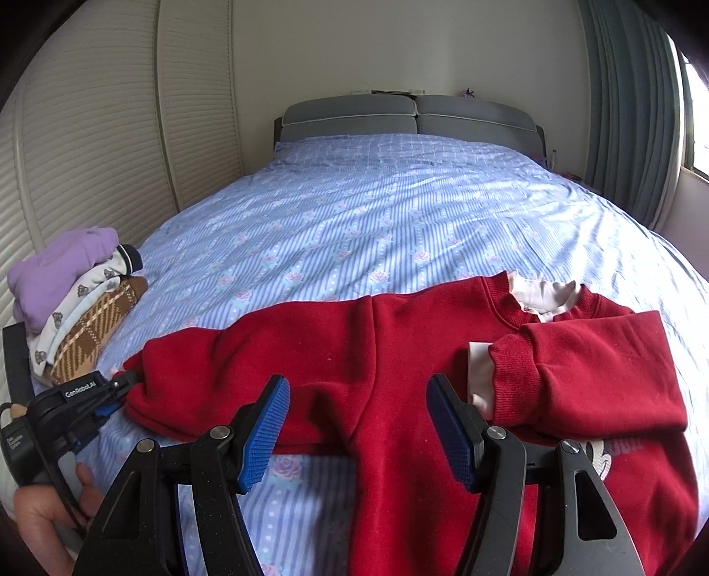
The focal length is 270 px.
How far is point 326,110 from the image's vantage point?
1.448m

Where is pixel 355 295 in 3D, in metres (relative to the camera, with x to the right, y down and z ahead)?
(-0.003, -0.010, 0.288)

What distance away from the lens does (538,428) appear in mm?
155

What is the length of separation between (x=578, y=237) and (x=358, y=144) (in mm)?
1122

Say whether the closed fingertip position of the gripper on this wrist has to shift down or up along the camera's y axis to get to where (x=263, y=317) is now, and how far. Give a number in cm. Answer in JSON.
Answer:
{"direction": "up", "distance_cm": 2.4}

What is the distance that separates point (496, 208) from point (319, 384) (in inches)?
19.85

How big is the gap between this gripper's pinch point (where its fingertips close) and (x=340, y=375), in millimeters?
76

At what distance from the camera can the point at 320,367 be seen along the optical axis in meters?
0.213

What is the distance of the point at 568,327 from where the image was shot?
0.194m

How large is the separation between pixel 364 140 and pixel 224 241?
1.117 metres

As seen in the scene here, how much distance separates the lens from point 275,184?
2.532ft

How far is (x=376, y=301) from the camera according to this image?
256 mm

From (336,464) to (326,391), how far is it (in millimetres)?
52

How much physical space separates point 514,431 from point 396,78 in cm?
214.6

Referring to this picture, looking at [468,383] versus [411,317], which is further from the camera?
[411,317]

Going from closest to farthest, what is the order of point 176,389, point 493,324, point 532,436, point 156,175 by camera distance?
point 532,436 < point 176,389 < point 493,324 < point 156,175

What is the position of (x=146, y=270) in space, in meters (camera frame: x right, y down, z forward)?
(-0.404, -0.065, 0.399)

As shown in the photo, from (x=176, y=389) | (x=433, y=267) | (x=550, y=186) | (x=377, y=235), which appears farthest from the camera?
(x=550, y=186)

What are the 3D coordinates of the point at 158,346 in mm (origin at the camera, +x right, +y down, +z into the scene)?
(-198, 42, 215)

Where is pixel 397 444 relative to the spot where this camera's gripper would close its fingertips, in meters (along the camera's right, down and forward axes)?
(0.023, 0.052, 0.026)

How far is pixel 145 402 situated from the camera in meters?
0.169

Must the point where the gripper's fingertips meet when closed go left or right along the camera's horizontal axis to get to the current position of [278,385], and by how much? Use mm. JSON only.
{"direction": "left", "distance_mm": 34}

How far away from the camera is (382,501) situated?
0.417 feet

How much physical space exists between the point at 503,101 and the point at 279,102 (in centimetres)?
169.8

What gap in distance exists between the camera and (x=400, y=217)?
44.7 centimetres

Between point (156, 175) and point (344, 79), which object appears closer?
point (156, 175)

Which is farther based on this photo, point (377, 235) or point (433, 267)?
point (377, 235)
